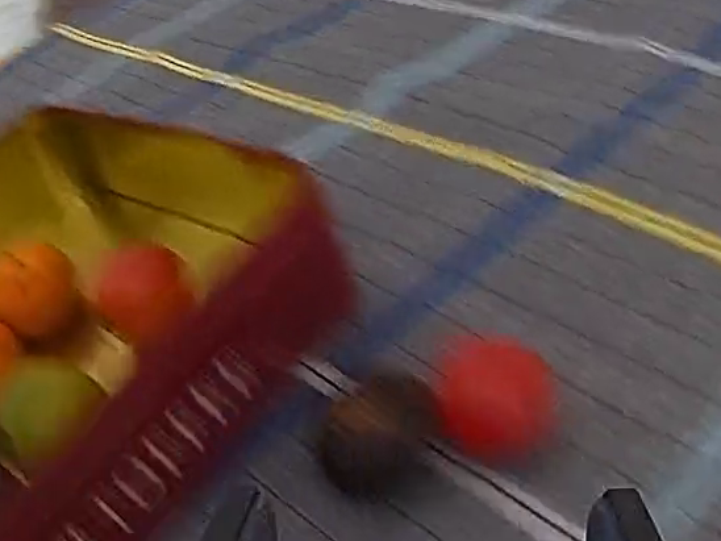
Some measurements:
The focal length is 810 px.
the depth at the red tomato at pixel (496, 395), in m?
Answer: 0.196 meters.
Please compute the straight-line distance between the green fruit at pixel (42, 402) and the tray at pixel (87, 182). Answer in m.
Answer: 0.158 meters.
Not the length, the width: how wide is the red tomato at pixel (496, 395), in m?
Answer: 0.029 meters.
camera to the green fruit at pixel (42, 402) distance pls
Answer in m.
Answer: 0.209 meters.
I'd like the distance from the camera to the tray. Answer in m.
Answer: 0.337 meters.
